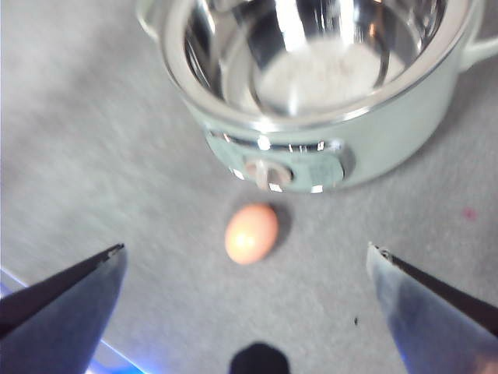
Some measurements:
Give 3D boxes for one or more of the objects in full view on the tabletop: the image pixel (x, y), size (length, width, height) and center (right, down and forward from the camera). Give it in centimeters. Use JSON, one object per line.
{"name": "brown egg", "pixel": [250, 234], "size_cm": [5.6, 4.1, 3.5], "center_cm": [0.5, 4.5, 32.6]}

